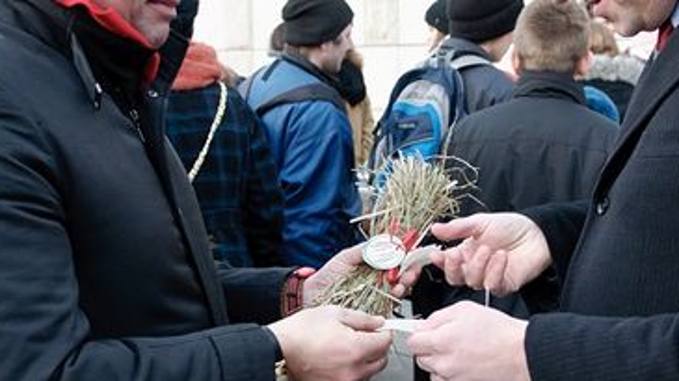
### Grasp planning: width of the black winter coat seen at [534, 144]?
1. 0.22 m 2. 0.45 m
2

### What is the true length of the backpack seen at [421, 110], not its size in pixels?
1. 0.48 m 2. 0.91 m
1

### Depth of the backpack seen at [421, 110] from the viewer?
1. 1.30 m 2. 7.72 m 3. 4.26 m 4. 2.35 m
3

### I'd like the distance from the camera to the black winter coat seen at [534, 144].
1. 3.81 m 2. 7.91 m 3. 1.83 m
1

